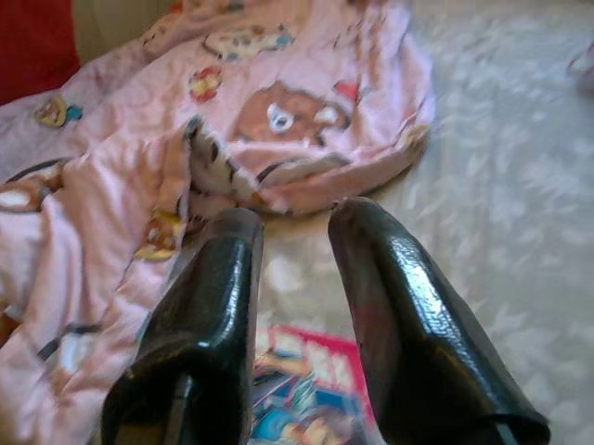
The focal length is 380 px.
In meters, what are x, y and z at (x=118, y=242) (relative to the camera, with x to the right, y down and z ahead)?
(-0.197, 0.027, 0.413)

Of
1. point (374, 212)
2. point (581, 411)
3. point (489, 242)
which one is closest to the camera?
point (374, 212)

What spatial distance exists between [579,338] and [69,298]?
1.668 ft

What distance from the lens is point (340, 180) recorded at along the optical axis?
47.7cm

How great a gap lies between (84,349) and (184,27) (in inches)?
30.24

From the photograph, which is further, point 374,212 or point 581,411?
point 581,411

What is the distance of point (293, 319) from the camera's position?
387mm

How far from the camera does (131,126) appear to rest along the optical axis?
2.043ft

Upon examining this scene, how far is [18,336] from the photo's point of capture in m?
0.347

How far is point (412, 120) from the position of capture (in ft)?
1.843

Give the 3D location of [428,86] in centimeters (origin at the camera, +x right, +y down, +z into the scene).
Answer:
(22.8, -22.5, 63.3)

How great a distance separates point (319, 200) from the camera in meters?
0.477

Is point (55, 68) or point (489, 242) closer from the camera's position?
point (489, 242)

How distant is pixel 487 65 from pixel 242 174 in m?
0.600

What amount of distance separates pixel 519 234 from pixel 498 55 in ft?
1.669

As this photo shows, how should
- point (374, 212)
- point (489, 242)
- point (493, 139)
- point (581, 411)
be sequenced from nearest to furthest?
point (374, 212), point (581, 411), point (489, 242), point (493, 139)

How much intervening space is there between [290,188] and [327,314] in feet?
0.540

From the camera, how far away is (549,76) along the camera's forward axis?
703 mm

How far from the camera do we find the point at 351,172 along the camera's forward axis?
1.572 ft

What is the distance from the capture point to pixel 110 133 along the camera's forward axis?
0.607 m

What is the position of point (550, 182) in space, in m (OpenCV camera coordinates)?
(0.355, -0.050, 0.510)

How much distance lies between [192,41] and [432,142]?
1.929ft

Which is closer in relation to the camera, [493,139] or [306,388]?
[306,388]
